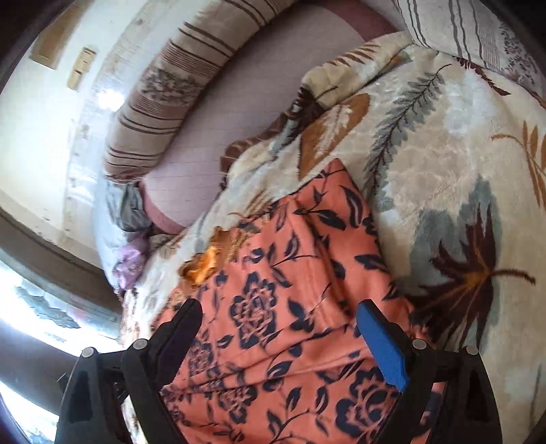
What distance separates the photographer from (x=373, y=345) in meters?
0.082

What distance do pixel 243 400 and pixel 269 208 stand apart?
22.7 centimetres

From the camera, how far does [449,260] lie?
0.357 ft

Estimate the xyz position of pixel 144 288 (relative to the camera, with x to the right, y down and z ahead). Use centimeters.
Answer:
(-43.2, 15.7, 57.0)

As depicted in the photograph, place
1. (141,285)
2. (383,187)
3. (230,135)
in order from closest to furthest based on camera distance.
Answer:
(383,187)
(230,135)
(141,285)

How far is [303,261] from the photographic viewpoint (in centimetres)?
17.4

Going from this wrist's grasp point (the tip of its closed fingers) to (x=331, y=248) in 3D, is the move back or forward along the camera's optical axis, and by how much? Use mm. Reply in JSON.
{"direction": "forward", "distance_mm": 38}

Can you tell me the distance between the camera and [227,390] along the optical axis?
19.2cm

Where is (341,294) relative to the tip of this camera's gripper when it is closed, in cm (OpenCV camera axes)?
(4.6, 0.4, 1.6)

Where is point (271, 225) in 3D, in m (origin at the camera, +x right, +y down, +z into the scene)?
(-0.006, -0.015, 0.223)

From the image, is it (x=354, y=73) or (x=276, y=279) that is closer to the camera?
(x=276, y=279)

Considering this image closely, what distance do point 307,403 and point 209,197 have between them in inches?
17.83

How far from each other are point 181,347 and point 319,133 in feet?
1.007

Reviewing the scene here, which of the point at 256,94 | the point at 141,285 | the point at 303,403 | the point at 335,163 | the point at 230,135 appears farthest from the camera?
the point at 141,285

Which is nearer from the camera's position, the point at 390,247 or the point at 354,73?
the point at 390,247

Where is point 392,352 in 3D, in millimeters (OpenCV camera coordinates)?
(46, 45, 66)

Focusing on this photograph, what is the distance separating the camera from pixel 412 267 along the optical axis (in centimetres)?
12.9

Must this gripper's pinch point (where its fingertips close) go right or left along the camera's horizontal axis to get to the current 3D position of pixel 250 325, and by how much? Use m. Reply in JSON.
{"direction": "left", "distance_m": 0.028}

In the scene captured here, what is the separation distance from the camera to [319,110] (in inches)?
11.01

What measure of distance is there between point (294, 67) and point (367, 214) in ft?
1.032

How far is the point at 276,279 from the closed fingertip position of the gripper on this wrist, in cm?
6.0

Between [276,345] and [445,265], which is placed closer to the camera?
[445,265]

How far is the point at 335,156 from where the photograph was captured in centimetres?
23.5

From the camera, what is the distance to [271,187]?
302 mm

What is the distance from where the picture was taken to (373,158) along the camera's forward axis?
191 millimetres

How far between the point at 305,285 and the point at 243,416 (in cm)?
16.0

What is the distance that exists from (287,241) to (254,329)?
0.090m
